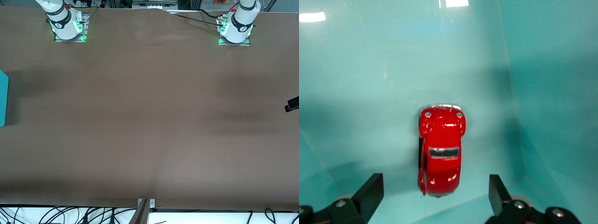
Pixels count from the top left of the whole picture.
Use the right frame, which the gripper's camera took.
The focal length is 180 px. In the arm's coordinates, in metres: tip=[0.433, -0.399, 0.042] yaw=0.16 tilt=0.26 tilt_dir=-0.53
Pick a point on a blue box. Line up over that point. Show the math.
Blue box: at (368, 70)
Spot straight below the gripper: (435, 171)
Error right in the picture ≈ -0.056 m
Error up in the picture ≈ 0.095 m
Picture right, in the arm's axes = (cos(yaw), sin(yaw)) = (cos(0.16), sin(0.16)) = (0.987, 0.159)
Picture up, in the arm's axes = (-sin(yaw), cos(yaw)) = (-0.159, 0.987)
Move = error right × picture right + error up × picture up = -0.056 × (0.987, 0.159) + 0.095 × (-0.159, 0.987) = (-0.070, 0.085) m
New position = tip + move = (0.433, -0.399) + (-0.070, 0.085) = (0.363, -0.314) m
Length of the move = √((-0.070)² + 0.085²) = 0.110 m
Lined up to begin with (within 0.02 m)? 0.110 ≥ 0.02, so no
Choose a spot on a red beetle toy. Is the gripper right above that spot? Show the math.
Red beetle toy: at (441, 154)
Spot straight below the gripper: (435, 171)
Error right in the picture ≈ 0.006 m
Error up in the picture ≈ 0.017 m
Picture right, in the arm's axes = (cos(yaw), sin(yaw)) = (cos(0.16), sin(0.16)) = (0.987, 0.159)
Picture up, in the arm's axes = (-sin(yaw), cos(yaw)) = (-0.159, 0.987)
Move = error right × picture right + error up × picture up = 0.006 × (0.987, 0.159) + 0.017 × (-0.159, 0.987) = (0.003, 0.018) m
New position = tip + move = (0.433, -0.399) + (0.003, 0.018) = (0.436, -0.381) m
Length of the move = √(0.003² + 0.018²) = 0.018 m
Lined up (within 0.02 m)? 0.018 < 0.02, so yes
